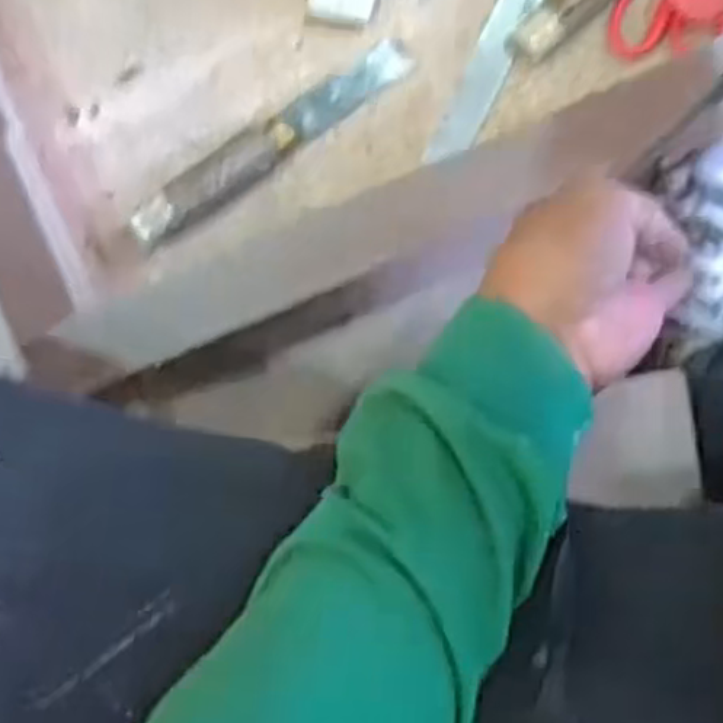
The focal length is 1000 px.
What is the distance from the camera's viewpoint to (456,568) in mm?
359

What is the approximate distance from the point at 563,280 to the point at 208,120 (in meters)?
0.33

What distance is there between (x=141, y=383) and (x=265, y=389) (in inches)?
3.07

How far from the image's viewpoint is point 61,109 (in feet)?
2.09

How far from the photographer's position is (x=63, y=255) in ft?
1.98

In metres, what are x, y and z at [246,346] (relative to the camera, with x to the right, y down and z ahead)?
(-0.072, -0.010, 0.636)

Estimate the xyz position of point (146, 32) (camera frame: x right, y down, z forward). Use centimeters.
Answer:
(-13.7, -21.0, 62.5)

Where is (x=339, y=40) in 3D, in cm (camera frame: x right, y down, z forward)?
(-1.4, -20.7, 62.5)

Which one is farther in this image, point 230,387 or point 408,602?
point 230,387

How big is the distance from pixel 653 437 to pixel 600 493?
0.04m

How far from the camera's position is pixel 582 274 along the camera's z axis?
1.305ft

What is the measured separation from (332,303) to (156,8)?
220mm

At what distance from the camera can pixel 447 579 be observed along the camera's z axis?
35.8 cm

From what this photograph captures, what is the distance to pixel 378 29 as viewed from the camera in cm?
62.1

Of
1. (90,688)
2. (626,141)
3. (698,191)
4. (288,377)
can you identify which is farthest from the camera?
(288,377)

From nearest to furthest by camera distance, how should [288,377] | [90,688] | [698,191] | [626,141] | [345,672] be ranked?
1. [345,672]
2. [90,688]
3. [626,141]
4. [698,191]
5. [288,377]

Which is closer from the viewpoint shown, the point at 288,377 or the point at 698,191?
the point at 698,191

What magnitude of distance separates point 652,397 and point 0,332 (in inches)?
13.01

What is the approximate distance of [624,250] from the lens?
0.42 meters

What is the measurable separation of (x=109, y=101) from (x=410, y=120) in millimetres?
193

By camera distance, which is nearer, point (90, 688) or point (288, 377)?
point (90, 688)

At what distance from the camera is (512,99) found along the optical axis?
628mm

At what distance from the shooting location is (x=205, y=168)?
60.8 cm
